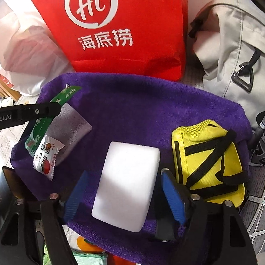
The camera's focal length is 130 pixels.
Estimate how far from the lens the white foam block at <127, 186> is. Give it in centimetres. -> 10.2 centimeters
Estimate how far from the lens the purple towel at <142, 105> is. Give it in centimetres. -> 18.1 centimeters
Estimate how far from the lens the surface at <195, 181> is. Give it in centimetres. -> 10.7 centimeters
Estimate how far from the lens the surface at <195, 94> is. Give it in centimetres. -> 14.7 centimeters
